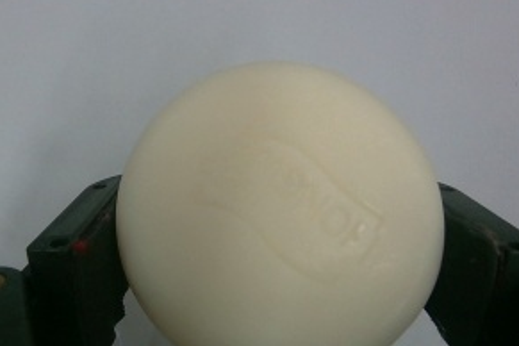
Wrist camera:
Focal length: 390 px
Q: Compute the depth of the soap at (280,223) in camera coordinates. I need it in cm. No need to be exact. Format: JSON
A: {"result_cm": 7}
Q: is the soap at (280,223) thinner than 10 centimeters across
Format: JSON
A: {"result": true}
